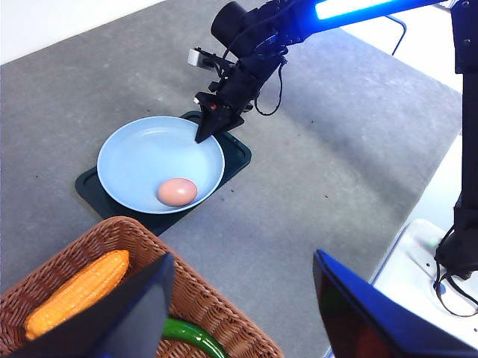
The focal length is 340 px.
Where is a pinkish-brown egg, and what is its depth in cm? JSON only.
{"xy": [176, 192], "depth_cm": 51.7}
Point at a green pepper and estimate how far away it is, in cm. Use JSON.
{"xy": [176, 330], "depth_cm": 40.3}
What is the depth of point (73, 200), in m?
0.534
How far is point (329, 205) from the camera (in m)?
0.602
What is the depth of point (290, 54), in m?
0.871
